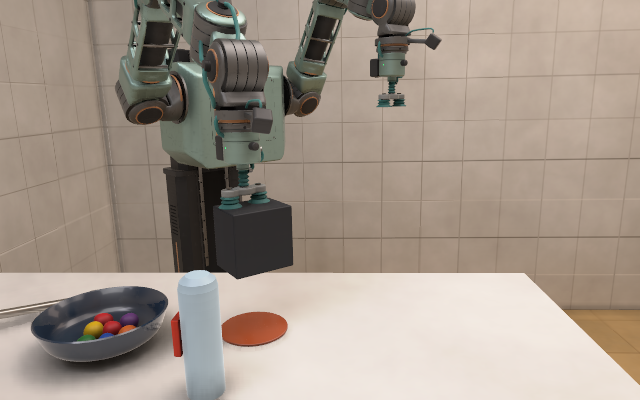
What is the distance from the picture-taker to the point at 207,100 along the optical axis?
3.780ft

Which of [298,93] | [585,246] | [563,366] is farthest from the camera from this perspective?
[585,246]

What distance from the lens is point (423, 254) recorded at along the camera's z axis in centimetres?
239.8

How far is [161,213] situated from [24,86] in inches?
34.84

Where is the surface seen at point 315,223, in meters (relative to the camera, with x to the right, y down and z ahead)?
(-0.024, 0.123, 2.391)

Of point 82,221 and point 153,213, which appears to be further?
point 153,213

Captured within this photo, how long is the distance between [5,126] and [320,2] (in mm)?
1266

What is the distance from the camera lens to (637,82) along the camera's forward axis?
2159 mm

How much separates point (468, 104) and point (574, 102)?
500 mm

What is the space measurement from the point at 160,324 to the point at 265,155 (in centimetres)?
73.3

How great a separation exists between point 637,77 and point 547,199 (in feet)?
2.26

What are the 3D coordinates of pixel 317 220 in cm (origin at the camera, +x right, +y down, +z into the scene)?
(-1.3, 10.7, 238.7)

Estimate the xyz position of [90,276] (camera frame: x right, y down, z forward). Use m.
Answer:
(-0.447, 0.149, 0.890)

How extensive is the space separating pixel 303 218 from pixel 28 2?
1493 millimetres

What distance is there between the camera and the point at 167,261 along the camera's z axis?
2.48 m

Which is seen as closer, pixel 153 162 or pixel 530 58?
pixel 530 58

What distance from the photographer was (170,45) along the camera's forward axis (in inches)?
36.93

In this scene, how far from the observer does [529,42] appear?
2.15 meters

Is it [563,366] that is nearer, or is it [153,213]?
[563,366]

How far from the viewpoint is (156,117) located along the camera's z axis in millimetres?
1102

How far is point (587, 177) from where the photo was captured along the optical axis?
2267mm

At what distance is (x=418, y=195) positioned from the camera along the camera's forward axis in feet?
7.65

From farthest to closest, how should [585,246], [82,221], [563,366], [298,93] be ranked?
[585,246] → [82,221] → [298,93] → [563,366]
